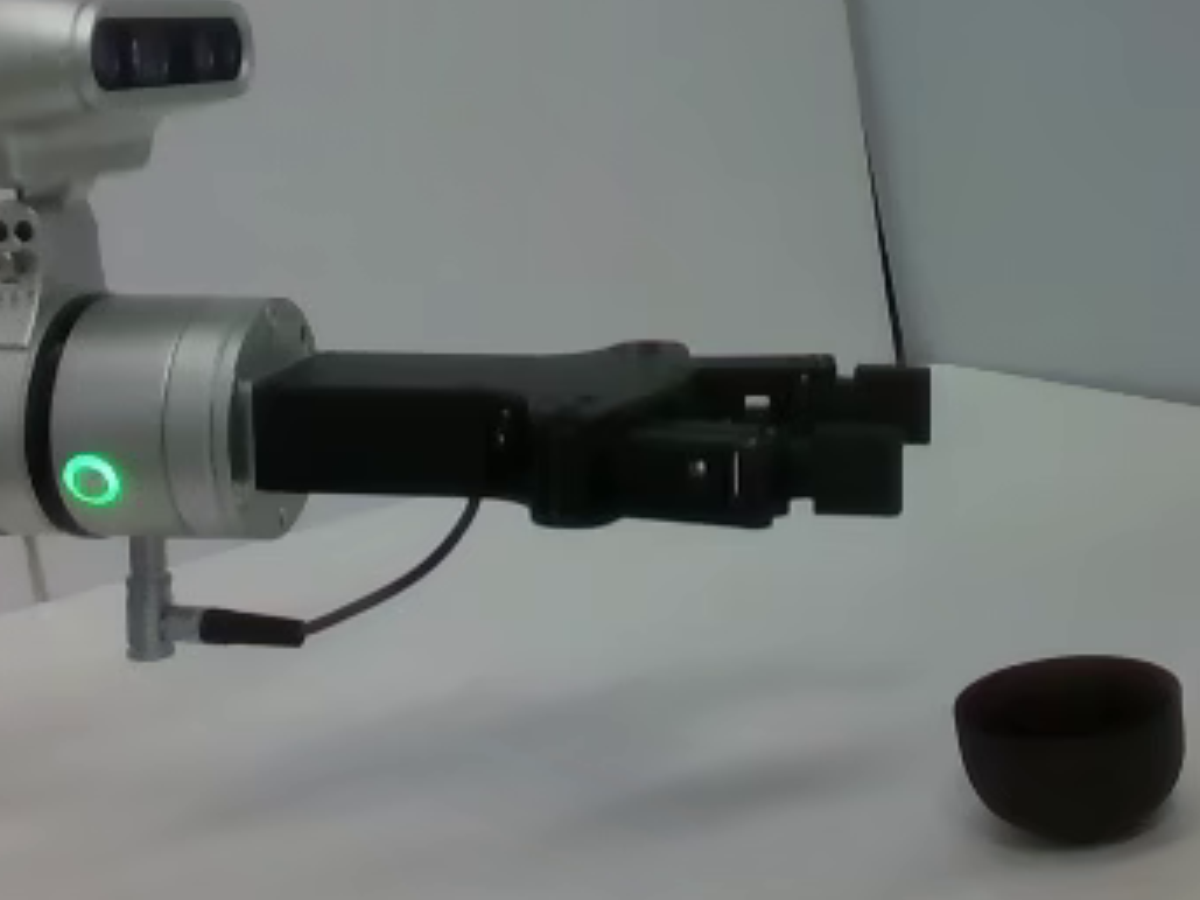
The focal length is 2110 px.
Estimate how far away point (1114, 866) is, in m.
0.46
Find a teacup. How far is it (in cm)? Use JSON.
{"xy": [1068, 747], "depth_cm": 46.3}
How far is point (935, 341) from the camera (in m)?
1.02
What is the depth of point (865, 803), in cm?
51.7
